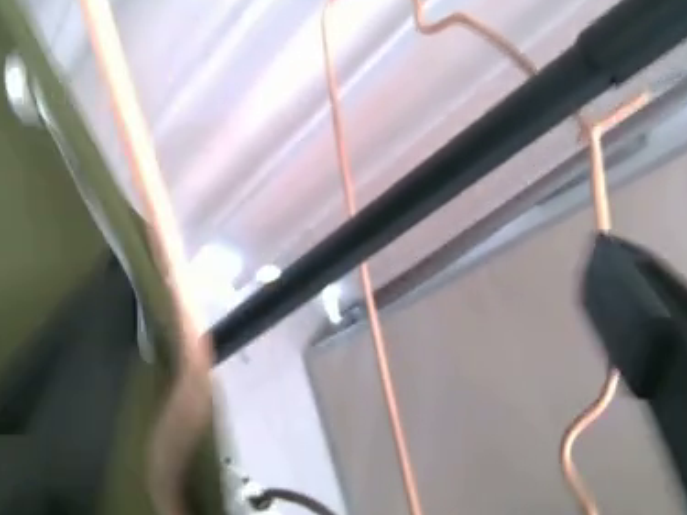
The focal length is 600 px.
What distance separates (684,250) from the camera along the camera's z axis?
1130mm

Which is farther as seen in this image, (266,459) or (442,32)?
(266,459)

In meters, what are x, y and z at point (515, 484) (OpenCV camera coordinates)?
(0.354, 0.467, 1.217)

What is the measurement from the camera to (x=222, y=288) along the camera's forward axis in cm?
154.2

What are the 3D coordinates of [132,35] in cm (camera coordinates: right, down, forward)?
(-31.3, -32.9, 87.2)

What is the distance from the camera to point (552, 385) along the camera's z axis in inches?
47.92

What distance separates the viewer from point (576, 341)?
120.6 centimetres

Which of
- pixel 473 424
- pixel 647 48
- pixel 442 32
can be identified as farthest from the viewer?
pixel 473 424

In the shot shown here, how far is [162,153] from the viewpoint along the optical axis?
1105 millimetres

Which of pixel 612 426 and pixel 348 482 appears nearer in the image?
pixel 612 426

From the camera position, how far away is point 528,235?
132.5cm

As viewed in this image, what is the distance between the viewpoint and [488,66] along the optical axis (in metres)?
1.130

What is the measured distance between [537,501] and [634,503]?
0.182 m

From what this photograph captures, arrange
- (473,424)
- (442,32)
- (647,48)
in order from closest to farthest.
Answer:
(647,48) < (442,32) < (473,424)

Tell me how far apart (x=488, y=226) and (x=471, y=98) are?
393mm

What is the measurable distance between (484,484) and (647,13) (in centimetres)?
121.2

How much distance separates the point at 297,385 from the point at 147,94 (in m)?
0.857

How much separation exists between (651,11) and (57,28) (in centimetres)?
82.7

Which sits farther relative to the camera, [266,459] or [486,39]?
[266,459]

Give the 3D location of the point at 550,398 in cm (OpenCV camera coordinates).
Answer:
(42.2, 28.8, 121.4)

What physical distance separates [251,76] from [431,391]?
807 mm

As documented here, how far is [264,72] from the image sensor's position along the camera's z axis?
1.013 metres

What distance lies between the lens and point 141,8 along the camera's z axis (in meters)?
0.843
